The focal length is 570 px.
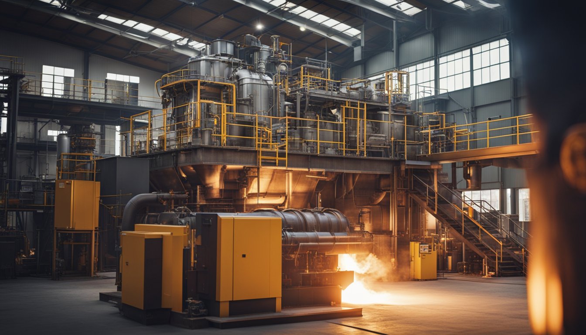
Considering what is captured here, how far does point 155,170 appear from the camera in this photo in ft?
66.8

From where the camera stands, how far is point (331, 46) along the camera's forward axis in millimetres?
39156

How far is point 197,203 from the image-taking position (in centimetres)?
1889

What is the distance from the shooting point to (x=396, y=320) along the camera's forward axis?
465 inches

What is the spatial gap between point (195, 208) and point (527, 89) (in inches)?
688

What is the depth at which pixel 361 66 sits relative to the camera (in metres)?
41.2

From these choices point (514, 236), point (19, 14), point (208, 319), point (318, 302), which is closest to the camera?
point (208, 319)

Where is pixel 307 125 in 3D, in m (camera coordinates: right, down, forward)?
(0.57, -1.61, 22.22)

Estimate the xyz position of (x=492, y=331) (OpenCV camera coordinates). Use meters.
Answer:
(3.71, 3.05, 10.70)

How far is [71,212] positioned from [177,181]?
143 inches

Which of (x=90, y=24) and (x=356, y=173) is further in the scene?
(x=90, y=24)

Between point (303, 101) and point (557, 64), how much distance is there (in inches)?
793

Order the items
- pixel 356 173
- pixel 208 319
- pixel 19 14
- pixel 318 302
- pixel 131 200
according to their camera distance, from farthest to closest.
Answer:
pixel 19 14
pixel 356 173
pixel 131 200
pixel 318 302
pixel 208 319

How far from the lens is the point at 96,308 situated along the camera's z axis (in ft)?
43.4

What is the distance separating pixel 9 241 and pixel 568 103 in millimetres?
20286

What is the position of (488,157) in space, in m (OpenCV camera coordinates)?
(7.00, -0.35, 20.61)

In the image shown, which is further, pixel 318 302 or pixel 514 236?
pixel 514 236

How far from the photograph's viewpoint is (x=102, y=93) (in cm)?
3525

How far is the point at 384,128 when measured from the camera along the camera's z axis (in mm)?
23531

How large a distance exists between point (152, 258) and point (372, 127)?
13971mm

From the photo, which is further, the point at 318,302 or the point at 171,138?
the point at 171,138

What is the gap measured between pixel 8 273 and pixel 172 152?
7.04m

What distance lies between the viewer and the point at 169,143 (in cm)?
2258
